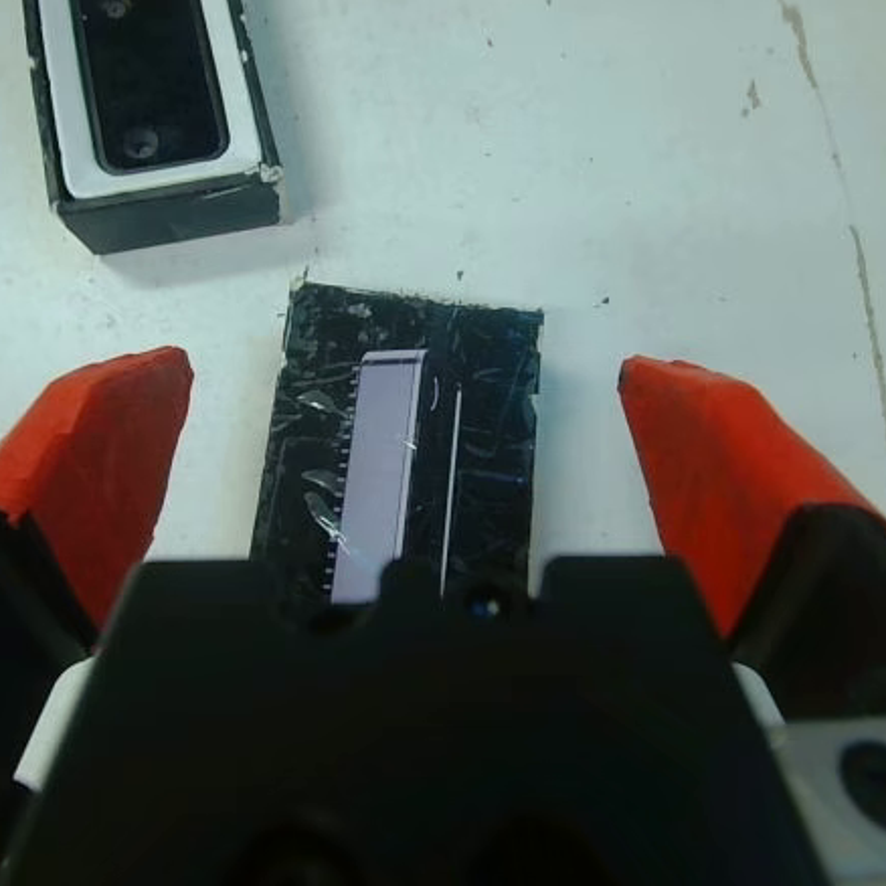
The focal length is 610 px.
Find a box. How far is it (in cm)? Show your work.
Location: (61, 110)
Edges: (35, 89), (250, 55)
Span in the image = sqrt((250 - 35)^2 + (89 - 55)^2) = 218 px
Real span ≈ 5.0 cm
Depth = focal length * real span / span in the image = 610 * 5.0 / 218 = 14.0 cm
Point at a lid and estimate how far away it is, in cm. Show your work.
Location: (476, 389)
Edges: (268, 439), (535, 473)
Span in the image = sqrt((535 - 268)^2 + (473 - 439)^2) = 269 px
Real span ≈ 5.5 cm
Depth = focal length * real span / span in the image = 610 * 5.5 / 269 = 12.5 cm
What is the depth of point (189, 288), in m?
0.156
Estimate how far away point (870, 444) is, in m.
0.159
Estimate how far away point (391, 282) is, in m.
0.159
